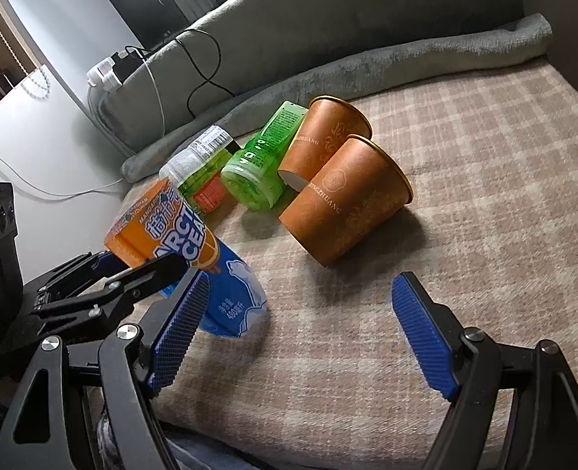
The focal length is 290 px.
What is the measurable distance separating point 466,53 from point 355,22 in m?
0.155

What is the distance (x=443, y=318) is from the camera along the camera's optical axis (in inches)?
3.22

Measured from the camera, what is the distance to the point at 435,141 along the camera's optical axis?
0.248 metres

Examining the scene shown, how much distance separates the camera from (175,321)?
8.8cm

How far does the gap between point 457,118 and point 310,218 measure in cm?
20.0

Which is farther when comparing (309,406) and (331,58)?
(331,58)

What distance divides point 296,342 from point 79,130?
0.682 m

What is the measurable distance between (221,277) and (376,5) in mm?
370

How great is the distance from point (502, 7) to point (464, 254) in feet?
1.158

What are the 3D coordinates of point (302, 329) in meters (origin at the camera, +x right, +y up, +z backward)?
(0.010, -0.071, -0.211)

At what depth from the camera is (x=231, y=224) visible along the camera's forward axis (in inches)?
13.15

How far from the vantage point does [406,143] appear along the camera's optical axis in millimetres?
267

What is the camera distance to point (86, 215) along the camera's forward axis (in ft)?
1.815

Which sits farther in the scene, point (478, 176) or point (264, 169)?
point (264, 169)

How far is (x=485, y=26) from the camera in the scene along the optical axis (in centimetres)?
24.9

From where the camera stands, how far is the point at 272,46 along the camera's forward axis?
360 millimetres

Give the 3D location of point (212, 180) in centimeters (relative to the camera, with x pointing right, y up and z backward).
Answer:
(-8.9, 6.1, -32.4)

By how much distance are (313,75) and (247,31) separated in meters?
0.121

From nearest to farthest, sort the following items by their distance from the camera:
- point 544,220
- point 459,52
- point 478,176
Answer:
point 544,220 → point 478,176 → point 459,52

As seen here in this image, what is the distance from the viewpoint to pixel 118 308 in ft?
0.427

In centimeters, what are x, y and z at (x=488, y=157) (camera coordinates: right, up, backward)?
(17.6, 6.3, -20.5)

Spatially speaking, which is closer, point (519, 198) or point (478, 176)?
point (519, 198)

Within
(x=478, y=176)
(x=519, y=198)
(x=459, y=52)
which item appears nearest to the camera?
(x=519, y=198)
